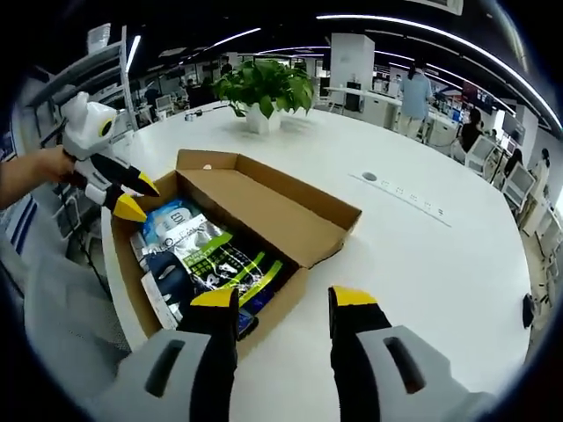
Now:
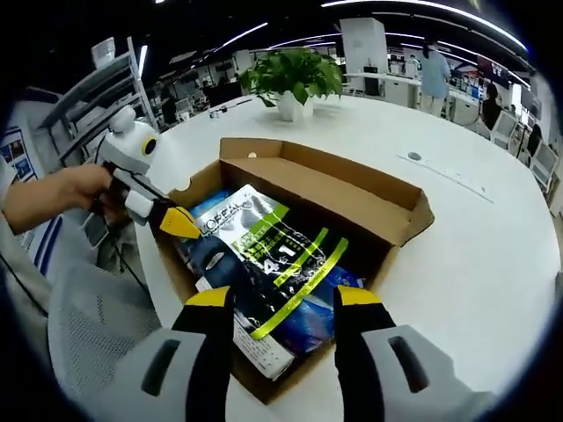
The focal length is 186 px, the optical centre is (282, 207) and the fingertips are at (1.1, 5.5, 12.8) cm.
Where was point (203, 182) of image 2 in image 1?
[161, 189]
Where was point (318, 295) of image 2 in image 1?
[246, 308]
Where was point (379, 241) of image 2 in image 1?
[291, 262]
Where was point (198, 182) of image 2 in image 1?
[156, 189]
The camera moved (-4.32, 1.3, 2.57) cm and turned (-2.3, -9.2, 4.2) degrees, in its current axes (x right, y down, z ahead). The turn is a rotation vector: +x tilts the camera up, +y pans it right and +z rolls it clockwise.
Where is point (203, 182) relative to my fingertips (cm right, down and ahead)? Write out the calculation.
Same point in image 1: (161, 189)
Lens distortion: too large to triangulate
Estimated depth ≈ 29.0 cm
Right of the camera ≈ -13.2 cm
Down from the camera ≈ -4.2 cm
Offset = (right, down, depth) − fingertips = (-13.2, -4.2, 29.0) − (1.1, 5.5, 12.8) = (-14.3, -9.7, 16.2) cm
If I closed now, would that point be between the fingertips? no
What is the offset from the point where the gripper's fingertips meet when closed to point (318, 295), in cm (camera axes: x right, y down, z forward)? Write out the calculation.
Same point in image 1: (246, 308)
Lens distortion: too large to triangulate
Estimated depth ≈ 14.4 cm
Right of the camera ≈ 3.1 cm
Down from the camera ≈ 7.6 cm
Offset = (right, down, depth) − fingertips = (3.1, 7.6, 14.4) − (1.1, 5.5, 12.8) = (2.0, 2.1, 1.6) cm
If I closed now, would that point be between the fingertips? no
